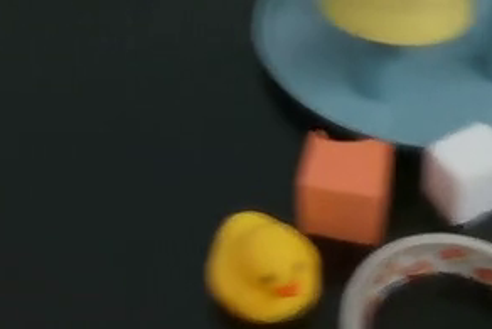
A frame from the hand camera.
Prompt: Quick check: width of the orange cube seen at <344, 176>?
Response: I'd estimate 4 cm.

Prompt: Could you tell me the width of the rubber duck seen at <262, 272>?
Response: That'd be about 5 cm.

Prompt: Between the orange cube seen at <344, 176> and the rubber duck seen at <262, 272>, what's the distance?
Response: 6 cm or so.

Prompt: Distance of the orange cube seen at <344, 176> from the lens?
Response: Roughly 47 cm.

